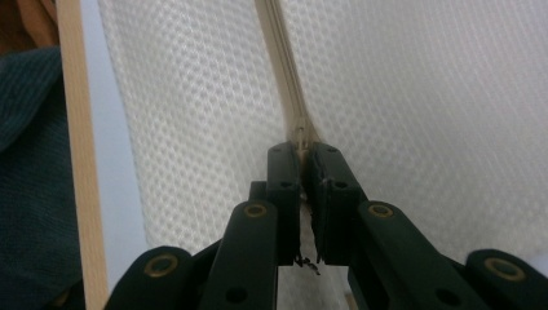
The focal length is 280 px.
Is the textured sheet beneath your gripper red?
No, it is white.

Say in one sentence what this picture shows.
Two black gripper jaws close around the end of a thin beige strip above a white textured surface.

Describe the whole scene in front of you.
Your black jointed gripper comes in from the bottom, its jaws closed around a narrow beige strip with lines running along it. Beneath is a white sheet with a dimpled texture, bordered on the left by a smooth pale band and a light wooden edge. Past that edge there is dark blue-green fabric, with something brown in the upper corner.

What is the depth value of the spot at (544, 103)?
Depth: 0.136 m.

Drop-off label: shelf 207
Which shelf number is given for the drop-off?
The drop-off is shelf 207.

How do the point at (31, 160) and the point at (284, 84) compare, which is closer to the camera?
The point at (284, 84) is the nearer one.

